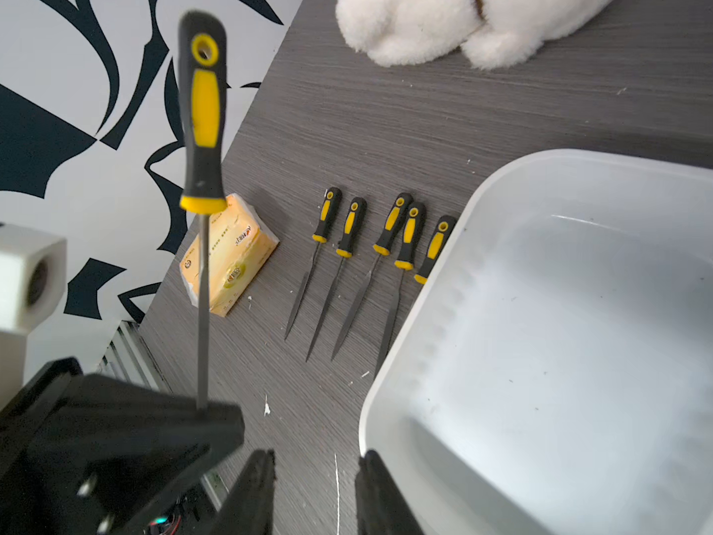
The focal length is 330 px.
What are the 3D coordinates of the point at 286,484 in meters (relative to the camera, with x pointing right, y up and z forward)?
(-0.073, -0.207, 0.332)

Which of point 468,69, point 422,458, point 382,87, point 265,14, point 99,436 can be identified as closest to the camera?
point 99,436

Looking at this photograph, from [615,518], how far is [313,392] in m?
0.239

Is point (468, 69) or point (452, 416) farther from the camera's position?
point (468, 69)

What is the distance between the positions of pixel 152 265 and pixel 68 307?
142 mm

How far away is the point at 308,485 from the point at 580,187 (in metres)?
0.325

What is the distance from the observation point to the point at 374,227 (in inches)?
14.31

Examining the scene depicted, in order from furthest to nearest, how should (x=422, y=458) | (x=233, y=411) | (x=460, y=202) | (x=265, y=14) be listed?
(x=265, y=14) → (x=460, y=202) → (x=422, y=458) → (x=233, y=411)

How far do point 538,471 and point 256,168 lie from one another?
46.5cm

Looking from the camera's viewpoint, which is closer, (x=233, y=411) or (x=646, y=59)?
(x=233, y=411)

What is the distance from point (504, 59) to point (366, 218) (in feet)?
0.591

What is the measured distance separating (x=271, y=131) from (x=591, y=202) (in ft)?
1.371

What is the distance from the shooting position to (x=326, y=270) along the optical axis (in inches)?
14.97

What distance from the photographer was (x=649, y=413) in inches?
8.69

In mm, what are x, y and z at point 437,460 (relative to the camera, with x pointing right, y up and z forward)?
(61, -140, 267)

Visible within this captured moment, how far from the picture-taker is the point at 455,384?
0.277 metres

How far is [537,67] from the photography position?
322 mm

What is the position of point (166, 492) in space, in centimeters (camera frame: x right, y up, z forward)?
(-8.8, -9.7, 14.4)

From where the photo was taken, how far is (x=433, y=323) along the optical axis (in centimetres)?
26.4

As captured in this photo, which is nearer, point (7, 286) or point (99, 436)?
point (7, 286)

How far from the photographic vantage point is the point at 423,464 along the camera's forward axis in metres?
0.266

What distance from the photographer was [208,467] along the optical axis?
15.4 cm

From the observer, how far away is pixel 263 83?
54.9 cm
